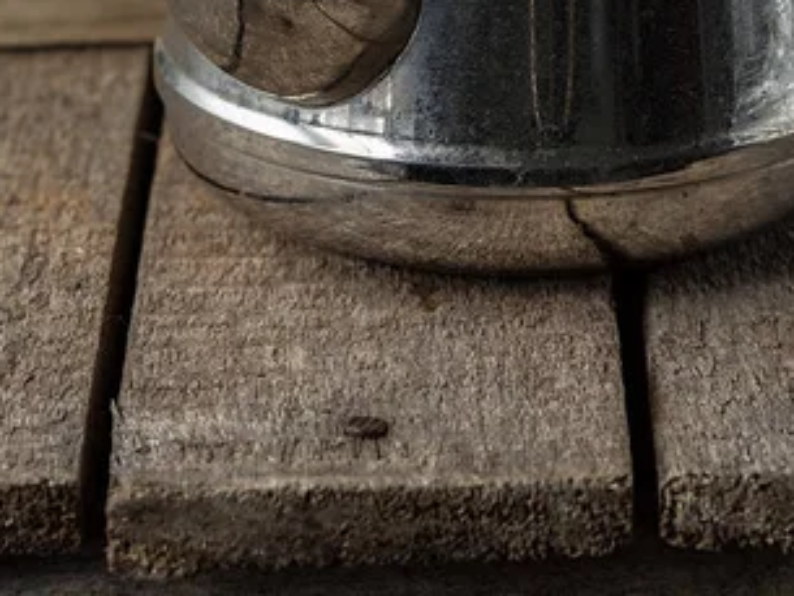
Could you work out the distance between the teapot base rim at column 527, row 212 and the wooden plank at column 355, row 407 in m? Roughly is fine. Tell me briefly.
Estimated: 0.05m.

